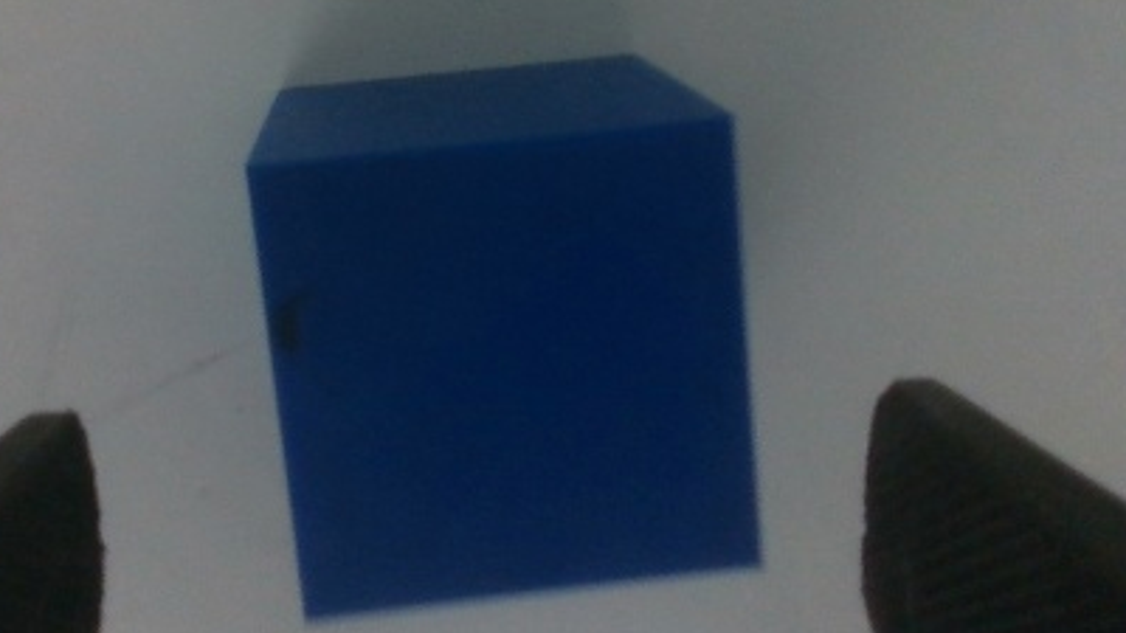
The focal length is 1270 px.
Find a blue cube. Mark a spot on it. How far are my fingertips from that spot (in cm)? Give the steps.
Where the fingertips would meet: pixel (507, 484), depth ≈ 11.9 cm
Blue cube: pixel (508, 327), depth ≈ 13.2 cm
Forward = object depth − fingertip depth = 13.2 − 11.9 = 1.3 cm
Right of the fingertips ≈ 0.1 cm
Down from the fingertips ≈ -1.3 cm
Distance = √(forward² + right² + down²) = √(1.3² + 0.1² + (-1.3)²) = 1.8 cm
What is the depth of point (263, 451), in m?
0.187
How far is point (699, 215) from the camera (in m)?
0.133
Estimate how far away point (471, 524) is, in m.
0.136
